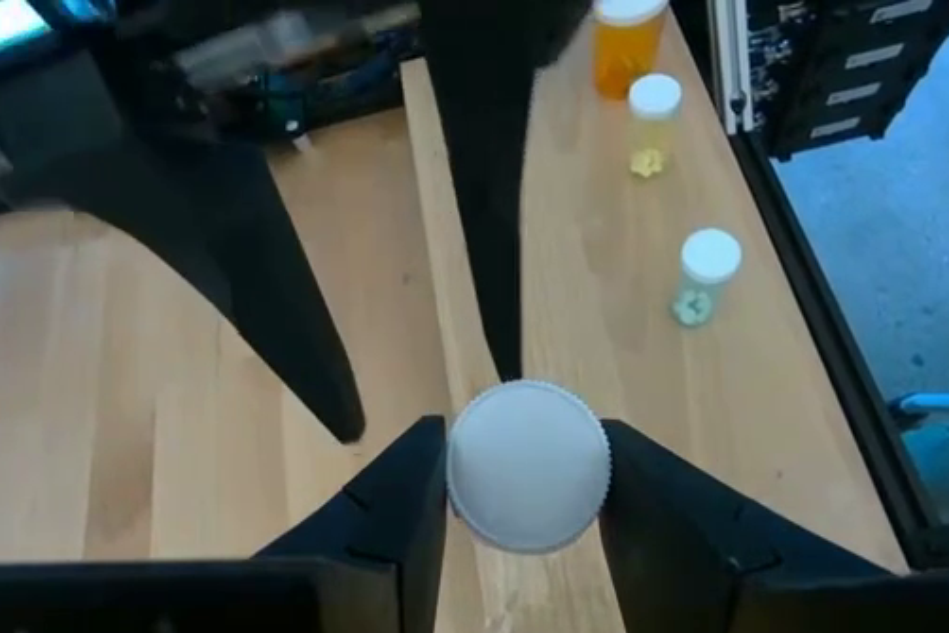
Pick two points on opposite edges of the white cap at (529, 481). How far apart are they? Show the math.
Real span: about 2.7 cm
Edge pixels: (529, 380), (529, 552)
Span in pixels = 552 - 380 = 172 px
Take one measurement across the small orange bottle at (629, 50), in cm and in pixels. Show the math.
Real span: about 3.8 cm
Edge pixels: (596, 50), (656, 50)
Span in pixels = 656 - 596 = 60 px
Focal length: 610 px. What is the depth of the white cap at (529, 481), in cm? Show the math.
Distance from the camera = focal length * real span / span in pixels = 610 * 2.7 / 172 = 9.6 cm
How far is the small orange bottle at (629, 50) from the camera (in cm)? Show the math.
Distance from the camera = focal length * real span / span in pixels = 610 * 3.8 / 60 = 38.6 cm
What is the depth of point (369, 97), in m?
0.488
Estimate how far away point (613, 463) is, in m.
0.095
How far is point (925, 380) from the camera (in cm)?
112.9
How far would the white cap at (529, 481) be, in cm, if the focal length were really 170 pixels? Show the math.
Distance from the camera = focal length * real span / span in pixels = 170 * 2.7 / 172 = 2.7 cm
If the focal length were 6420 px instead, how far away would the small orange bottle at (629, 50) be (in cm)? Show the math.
Distance from the camera = focal length * real span / span in pixels = 6420 * 3.8 / 60 = 406.6 cm
